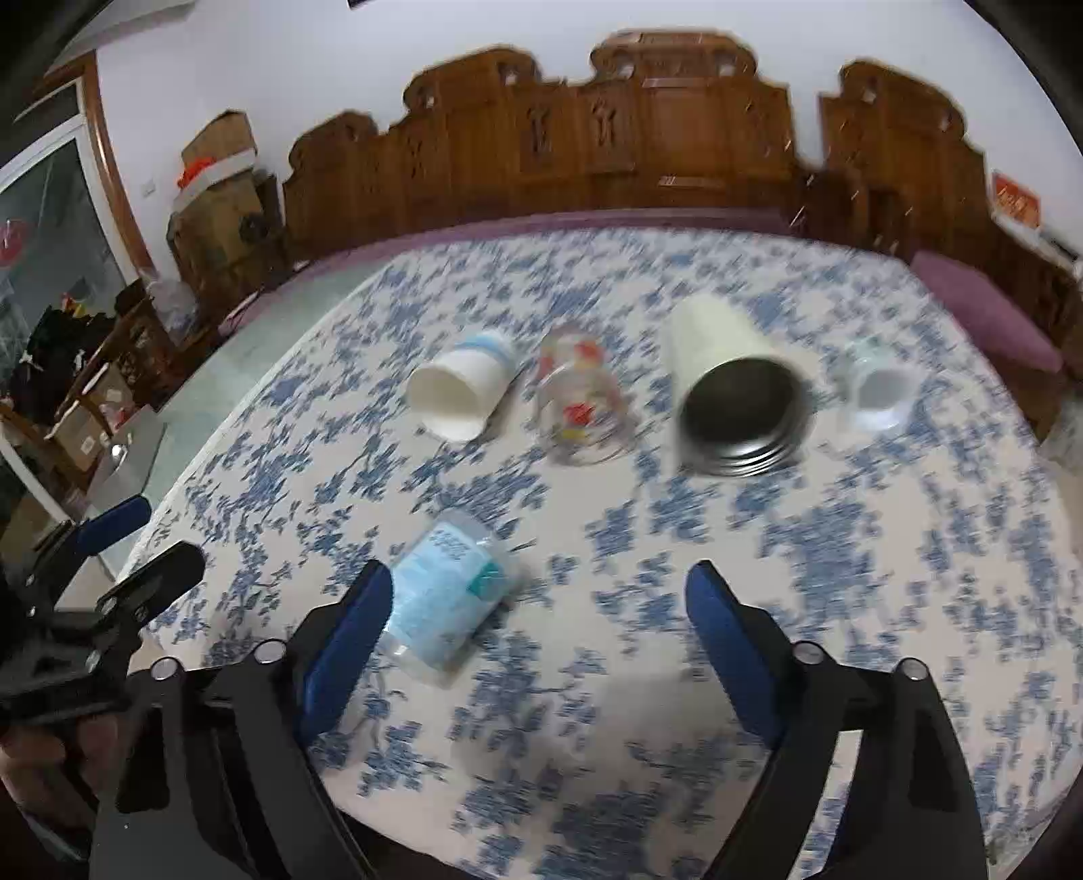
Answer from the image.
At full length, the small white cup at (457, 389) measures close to 95 millimeters.
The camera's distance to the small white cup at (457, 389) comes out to 300 millimeters.
